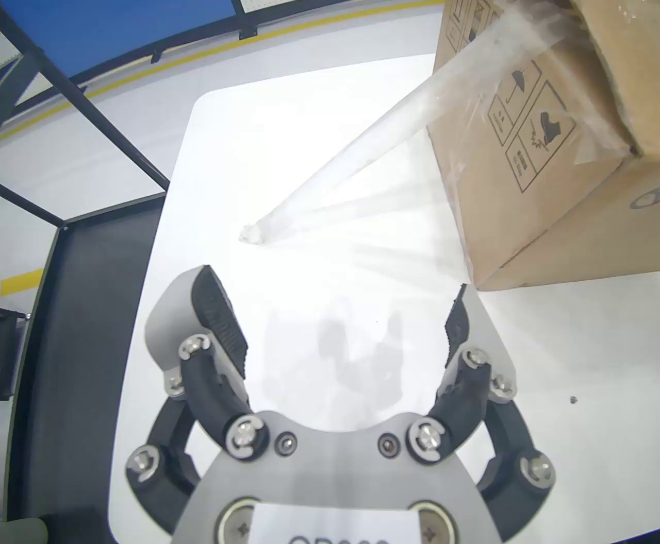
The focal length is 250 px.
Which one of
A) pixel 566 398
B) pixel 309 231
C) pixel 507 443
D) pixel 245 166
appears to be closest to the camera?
pixel 507 443

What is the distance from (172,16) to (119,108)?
792 millimetres

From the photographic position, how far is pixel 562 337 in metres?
0.203

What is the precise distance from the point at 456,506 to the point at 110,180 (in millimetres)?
1899

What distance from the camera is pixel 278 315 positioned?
247mm

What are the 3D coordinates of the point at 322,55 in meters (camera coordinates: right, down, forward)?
(-0.078, -1.378, 1.503)

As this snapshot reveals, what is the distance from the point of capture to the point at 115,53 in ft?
5.842

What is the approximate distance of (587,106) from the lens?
0.090 meters

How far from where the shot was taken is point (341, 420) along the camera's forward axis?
0.204 metres

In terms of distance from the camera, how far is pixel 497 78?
0.460ft

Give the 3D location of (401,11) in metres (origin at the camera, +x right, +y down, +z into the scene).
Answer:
(0.467, -1.834, 1.598)

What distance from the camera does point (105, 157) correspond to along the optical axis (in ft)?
4.590

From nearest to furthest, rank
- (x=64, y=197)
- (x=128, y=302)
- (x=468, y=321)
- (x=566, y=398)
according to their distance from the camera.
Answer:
(x=468, y=321)
(x=566, y=398)
(x=128, y=302)
(x=64, y=197)

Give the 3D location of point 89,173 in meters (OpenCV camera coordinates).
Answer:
(-1.456, -0.590, 1.370)

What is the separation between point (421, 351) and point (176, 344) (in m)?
0.192

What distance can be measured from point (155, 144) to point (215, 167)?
1529 mm

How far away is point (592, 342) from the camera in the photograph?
19.7 centimetres

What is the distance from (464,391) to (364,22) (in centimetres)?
233.8

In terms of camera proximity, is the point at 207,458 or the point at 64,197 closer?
the point at 207,458

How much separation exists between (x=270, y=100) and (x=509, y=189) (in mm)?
376

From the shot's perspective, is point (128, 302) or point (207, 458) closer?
point (207, 458)

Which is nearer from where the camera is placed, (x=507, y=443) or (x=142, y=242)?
(x=507, y=443)

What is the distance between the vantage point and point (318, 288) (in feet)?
0.828
